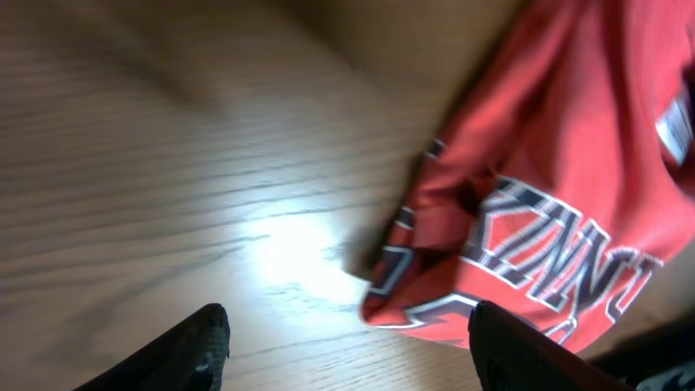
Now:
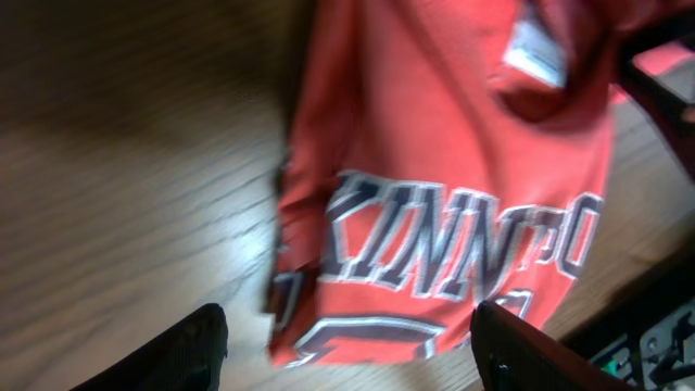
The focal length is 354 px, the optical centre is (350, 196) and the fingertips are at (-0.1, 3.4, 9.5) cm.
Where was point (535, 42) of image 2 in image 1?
[677, 120]
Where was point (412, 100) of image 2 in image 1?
[590, 139]
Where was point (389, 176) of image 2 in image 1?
[548, 193]
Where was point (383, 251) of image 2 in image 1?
[518, 253]
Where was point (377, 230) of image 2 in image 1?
[520, 234]
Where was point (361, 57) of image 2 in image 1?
[553, 88]
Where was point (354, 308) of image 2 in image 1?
[479, 293]
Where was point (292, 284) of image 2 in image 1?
[402, 258]
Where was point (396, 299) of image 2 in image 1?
[512, 295]
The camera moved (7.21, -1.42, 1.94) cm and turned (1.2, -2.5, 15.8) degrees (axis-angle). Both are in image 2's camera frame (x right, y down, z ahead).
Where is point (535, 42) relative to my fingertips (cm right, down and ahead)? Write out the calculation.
In image 1: (677, 120)
Lens distortion: small
With the camera's turn undone = (677, 120) rotated by (-1.2, 2.5, -15.8) degrees = (670, 34)
Parallax in x = 670 - 535 = 135 px
Pixels from centre = 670 - 350 = 320 px
Depth = (focal length × move right - pixels from centre × move ahead) / parallax = (354 × 7.21 - 320 × 1.94) / 135 = (2552.34 - 620.8) / 135 = 1931.54 / 135 = 14.3 cm
Right of the camera = (x - centre x) × depth / focal length = (535 - 350) × 14.3 / 354 = 7.5 cm
Down from the camera = (y - centre y) × depth / focal length = (42 - 196) × 14.3 / 354 = -6.2 cm
Offset = (right, down, depth) - fingertips = (7.5, -6.2, 14.3) - (-0.1, 3.4, 9.5) = (7.6, -9.6, 4.8) cm
Is that point where the fingertips would close? no
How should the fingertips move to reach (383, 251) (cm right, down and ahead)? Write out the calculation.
In image 1: (518, 253)
Lens distortion: small
With the camera's turn undone = (518, 253) rotated by (-1.2, 2.5, -15.8) degrees = (548, 211)
Parallax in x = 548 - 383 = 165 px
Pixels from centre = 548 - 350 = 198 px
Depth = (focal length × move right - pixels from centre × move ahead) / parallax = (354 × 7.21 - 198 × 1.94) / 165 = (2552.34 - 384.12) / 165 = 2168.22 / 165 = 13.1 cm
Right of the camera = (x - centre x) × depth / focal length = (383 - 350) × 13.1 / 354 = 1.2 cm
Down from the camera = (y - centre y) × depth / focal length = (251 - 196) × 13.1 / 354 = 2.0 cm
Offset = (right, down, depth) - fingertips = (1.2, 2.0, 13.1) - (-0.1, 3.4, 9.5) = (1.3, -1.4, 3.6) cm
Is that point where the fingertips would close? no
